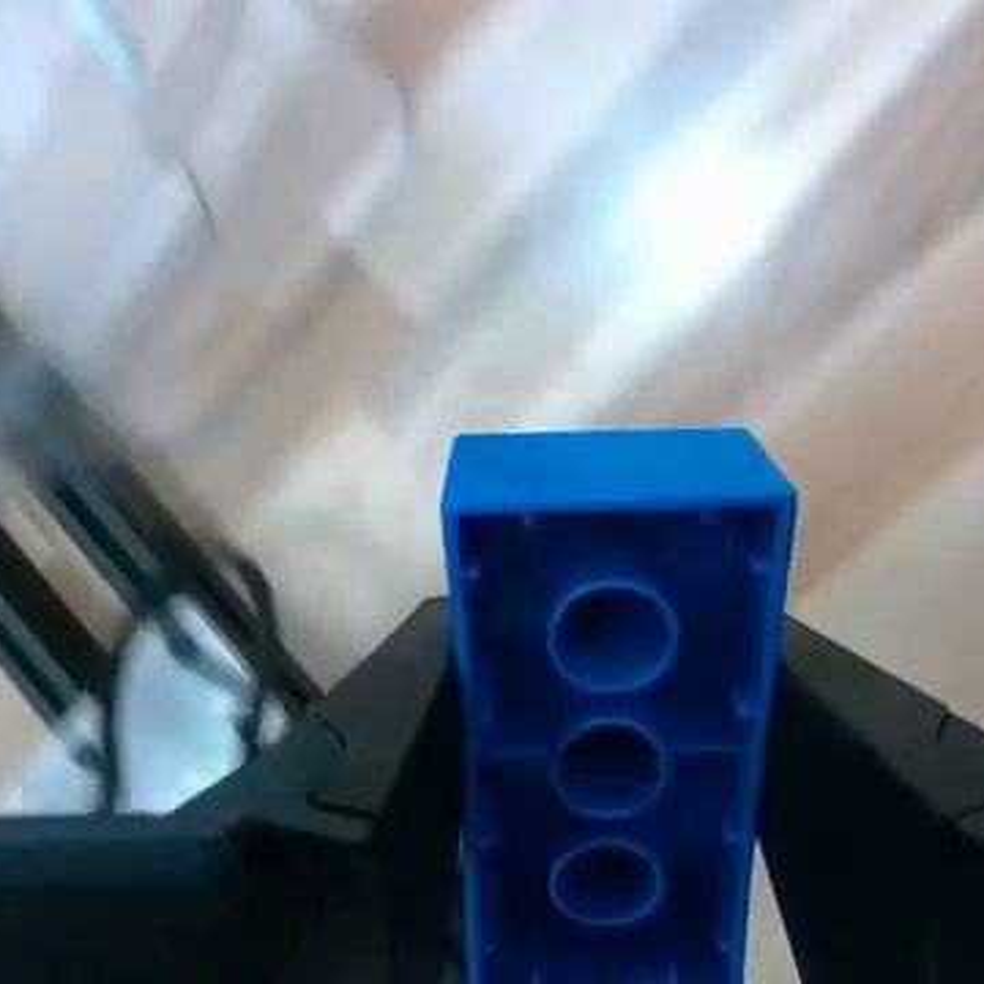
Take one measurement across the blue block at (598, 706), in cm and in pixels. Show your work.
Real span: about 2.9 cm
Edge pixels: (463, 706), (769, 706)
Apparent span = 769 - 463 = 306 px
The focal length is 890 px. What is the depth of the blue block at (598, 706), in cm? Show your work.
Depth = focal length * real span / apparent span = 890 * 2.9 / 306 = 8.4 cm
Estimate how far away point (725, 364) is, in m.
0.233
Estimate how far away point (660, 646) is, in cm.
8.1
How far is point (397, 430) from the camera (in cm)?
26.4
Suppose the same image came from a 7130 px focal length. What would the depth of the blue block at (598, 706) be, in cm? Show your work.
Depth = focal length * real span / apparent span = 7130 * 2.9 / 306 = 67.6 cm
